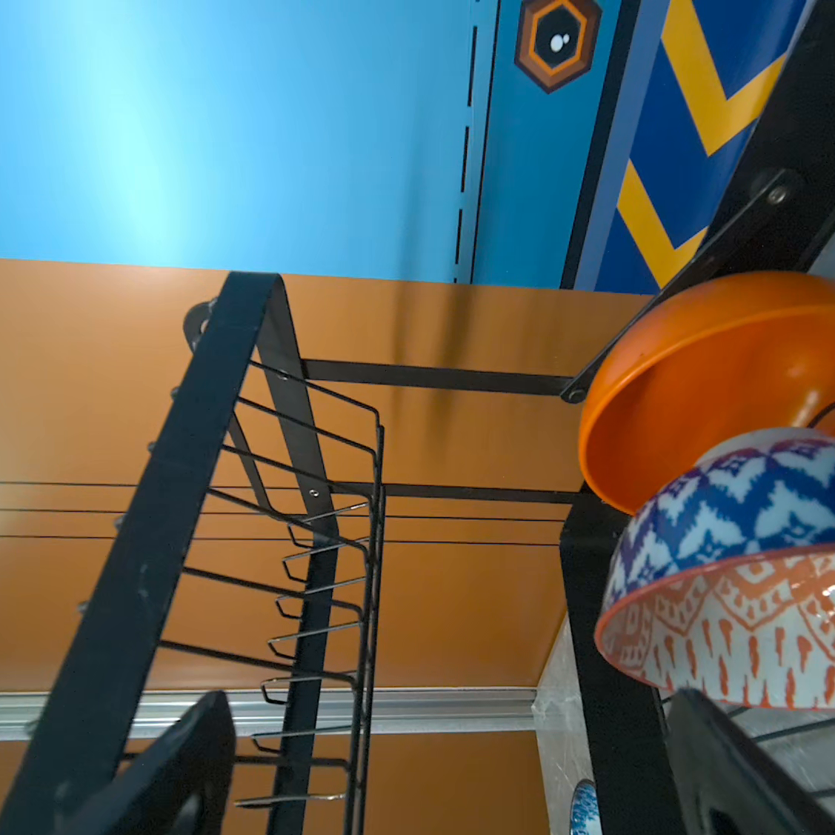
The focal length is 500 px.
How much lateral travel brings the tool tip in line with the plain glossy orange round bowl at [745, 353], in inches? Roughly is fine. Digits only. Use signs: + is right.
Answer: +4
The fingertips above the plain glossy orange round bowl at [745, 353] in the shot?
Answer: no
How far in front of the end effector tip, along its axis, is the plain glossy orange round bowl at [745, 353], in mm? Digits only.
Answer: 113
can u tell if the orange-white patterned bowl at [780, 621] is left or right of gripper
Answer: right
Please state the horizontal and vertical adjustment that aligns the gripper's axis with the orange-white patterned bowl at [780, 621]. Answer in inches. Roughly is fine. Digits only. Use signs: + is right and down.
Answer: (+5, +2)
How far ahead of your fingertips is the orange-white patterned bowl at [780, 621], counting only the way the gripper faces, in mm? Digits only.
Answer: 72
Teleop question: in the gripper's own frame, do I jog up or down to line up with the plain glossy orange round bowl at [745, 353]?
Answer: up
